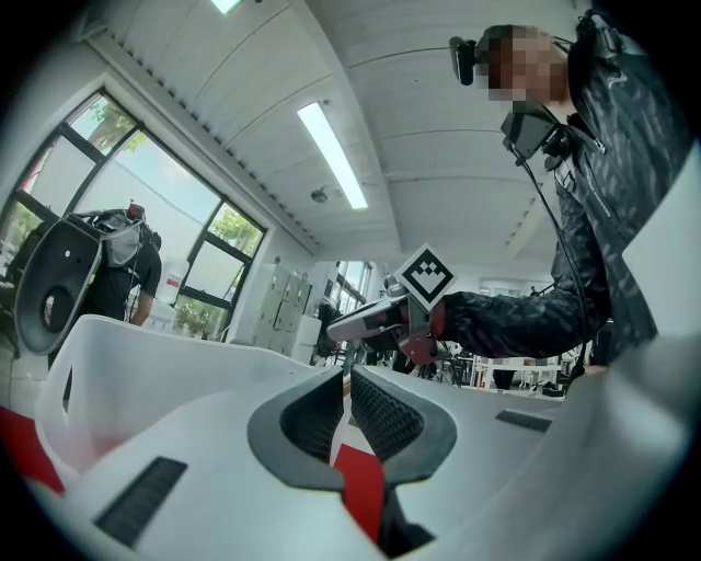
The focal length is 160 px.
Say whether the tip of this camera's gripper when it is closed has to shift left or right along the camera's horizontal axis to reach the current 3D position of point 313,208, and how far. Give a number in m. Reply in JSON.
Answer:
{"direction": "left", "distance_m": 0.682}

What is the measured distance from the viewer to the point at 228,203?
2.189 m

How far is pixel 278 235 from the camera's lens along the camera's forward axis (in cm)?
289.0

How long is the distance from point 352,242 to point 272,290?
192.4cm

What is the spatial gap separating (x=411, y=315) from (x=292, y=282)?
275.8 centimetres

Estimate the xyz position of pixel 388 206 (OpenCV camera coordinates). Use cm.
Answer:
(46.3, -99.4, 202.4)

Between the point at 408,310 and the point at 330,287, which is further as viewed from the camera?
the point at 330,287

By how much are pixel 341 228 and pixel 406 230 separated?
1222mm

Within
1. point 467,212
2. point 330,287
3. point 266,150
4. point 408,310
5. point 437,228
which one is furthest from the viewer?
point 330,287

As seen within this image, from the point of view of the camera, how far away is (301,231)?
3292 millimetres

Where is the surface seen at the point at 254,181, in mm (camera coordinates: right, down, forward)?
(-1559, -1608, 2161)

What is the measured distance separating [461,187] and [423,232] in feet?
3.498

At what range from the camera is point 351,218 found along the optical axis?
2757 millimetres

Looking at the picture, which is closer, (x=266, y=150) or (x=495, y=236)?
(x=266, y=150)

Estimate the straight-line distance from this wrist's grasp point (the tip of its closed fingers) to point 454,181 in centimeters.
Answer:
235.0

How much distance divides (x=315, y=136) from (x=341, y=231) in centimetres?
205.1

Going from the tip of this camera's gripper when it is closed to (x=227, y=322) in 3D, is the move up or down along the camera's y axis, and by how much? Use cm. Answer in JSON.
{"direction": "down", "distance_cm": 63.2}

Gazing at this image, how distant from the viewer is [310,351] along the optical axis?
3125 mm

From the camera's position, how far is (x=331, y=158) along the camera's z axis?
1.352 meters

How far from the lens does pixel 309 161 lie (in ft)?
5.920

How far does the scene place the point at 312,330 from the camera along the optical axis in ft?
10.288

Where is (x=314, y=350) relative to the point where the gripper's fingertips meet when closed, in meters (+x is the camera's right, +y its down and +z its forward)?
(-0.822, 1.403, 3.242)

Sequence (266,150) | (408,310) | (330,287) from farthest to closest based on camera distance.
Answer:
(330,287) → (266,150) → (408,310)

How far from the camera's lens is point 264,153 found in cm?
170.8

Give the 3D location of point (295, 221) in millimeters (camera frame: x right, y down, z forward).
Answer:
(-1152, -1211, 3094)

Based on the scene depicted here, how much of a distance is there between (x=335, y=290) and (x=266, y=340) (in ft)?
7.380

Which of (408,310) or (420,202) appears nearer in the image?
(408,310)
